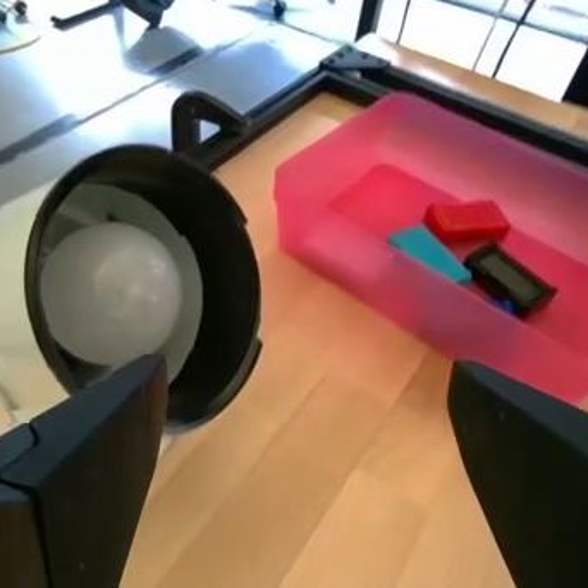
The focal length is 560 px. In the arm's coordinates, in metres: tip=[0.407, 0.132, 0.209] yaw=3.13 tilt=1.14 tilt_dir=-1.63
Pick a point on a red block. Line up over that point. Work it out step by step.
Red block: at (465, 220)
Going straight down, the gripper lands: below the picture
Error right in the picture ≈ 0.182 m
Error up in the picture ≈ 0.297 m
Picture right, in the arm's axes = (cos(yaw), sin(yaw)) = (cos(3.13), sin(3.13)) = (-1.000, 0.012)
Picture up, in the arm's axes = (-sin(yaw), cos(yaw)) = (-0.012, -1.000)
Move = error right × picture right + error up × picture up = 0.182 × (-1.000, 0.012) + 0.297 × (-0.012, -1.000) = (-0.186, -0.295) m
New position = tip + move = (0.407, 0.132) + (-0.186, -0.295) = (0.221, -0.163) m
Distance to move = √((-0.186)² + (-0.295)²) = 0.349 m
Lined up already (within 0.02 m)? 0.349 ≥ 0.02, so no
